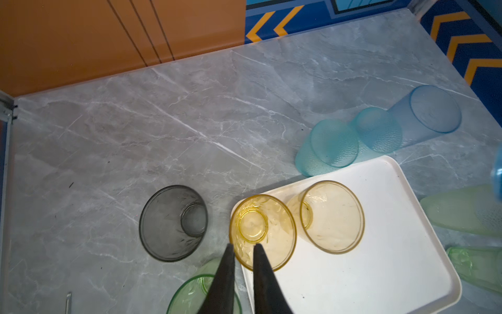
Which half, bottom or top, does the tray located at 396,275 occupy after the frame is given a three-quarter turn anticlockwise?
bottom
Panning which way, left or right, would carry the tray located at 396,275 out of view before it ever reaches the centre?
left
